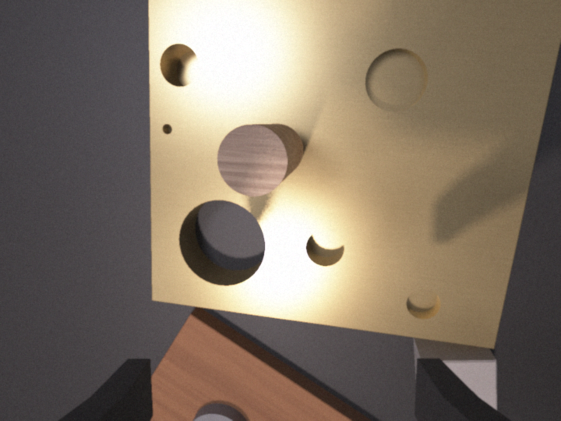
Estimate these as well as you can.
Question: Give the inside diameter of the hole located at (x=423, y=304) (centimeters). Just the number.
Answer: 1.6

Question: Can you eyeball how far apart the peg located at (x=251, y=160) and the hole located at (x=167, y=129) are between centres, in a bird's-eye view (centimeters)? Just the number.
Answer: 5.6

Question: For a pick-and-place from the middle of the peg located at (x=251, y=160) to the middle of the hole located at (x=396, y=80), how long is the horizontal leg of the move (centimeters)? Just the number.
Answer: 6.1

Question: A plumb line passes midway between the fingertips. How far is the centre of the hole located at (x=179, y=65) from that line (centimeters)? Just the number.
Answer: 12.1

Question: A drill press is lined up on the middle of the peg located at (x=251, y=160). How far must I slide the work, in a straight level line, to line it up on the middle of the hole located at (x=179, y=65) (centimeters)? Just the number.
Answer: 6.1

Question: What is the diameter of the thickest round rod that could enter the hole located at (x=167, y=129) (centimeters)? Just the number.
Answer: 0.5

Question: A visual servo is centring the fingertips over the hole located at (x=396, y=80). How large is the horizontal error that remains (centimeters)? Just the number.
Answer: 10.1

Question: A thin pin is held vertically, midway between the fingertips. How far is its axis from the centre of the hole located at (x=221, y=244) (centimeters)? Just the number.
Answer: 4.8

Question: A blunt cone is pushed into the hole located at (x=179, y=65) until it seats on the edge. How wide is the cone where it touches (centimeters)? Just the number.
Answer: 2.0

